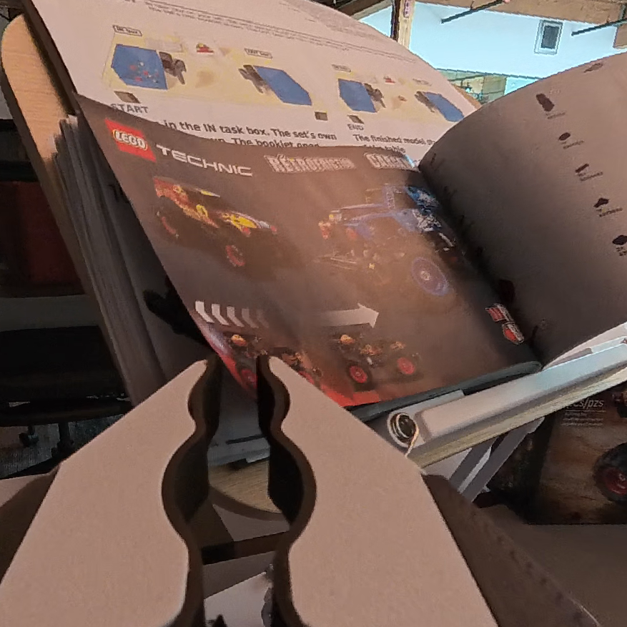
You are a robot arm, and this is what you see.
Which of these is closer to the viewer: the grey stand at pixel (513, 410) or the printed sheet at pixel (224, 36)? grey stand
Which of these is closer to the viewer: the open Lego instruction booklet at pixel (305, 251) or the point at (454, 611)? point at (454, 611)
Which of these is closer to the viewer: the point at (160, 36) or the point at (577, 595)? point at (160, 36)
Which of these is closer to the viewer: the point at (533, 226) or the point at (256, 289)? point at (256, 289)
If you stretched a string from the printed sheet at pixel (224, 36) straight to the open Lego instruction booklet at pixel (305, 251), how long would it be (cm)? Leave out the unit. 14.9
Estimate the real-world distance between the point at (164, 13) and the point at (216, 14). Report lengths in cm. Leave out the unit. 3.7
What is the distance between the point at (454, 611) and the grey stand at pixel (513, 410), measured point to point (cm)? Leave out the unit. 18.7
